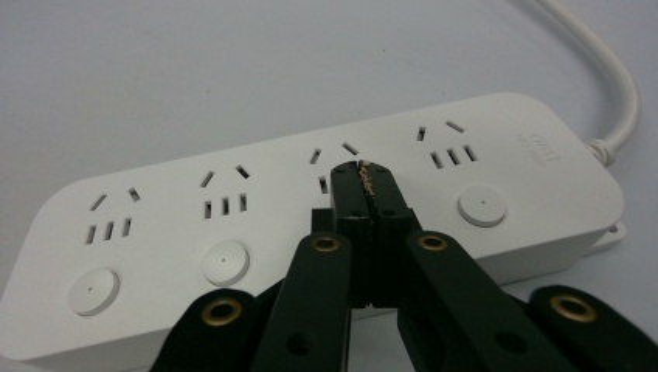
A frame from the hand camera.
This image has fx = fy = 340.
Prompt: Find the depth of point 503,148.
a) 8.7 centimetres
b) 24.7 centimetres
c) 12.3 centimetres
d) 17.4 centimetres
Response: c) 12.3 centimetres

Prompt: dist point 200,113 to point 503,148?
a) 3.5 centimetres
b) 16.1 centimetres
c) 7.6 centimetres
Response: b) 16.1 centimetres

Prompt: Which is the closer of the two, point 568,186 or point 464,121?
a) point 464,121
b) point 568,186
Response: b) point 568,186

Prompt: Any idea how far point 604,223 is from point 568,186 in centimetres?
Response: 1.5 centimetres

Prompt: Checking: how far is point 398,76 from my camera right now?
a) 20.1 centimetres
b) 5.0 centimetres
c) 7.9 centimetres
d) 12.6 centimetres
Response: a) 20.1 centimetres

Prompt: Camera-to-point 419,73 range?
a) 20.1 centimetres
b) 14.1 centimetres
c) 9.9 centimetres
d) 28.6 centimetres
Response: a) 20.1 centimetres

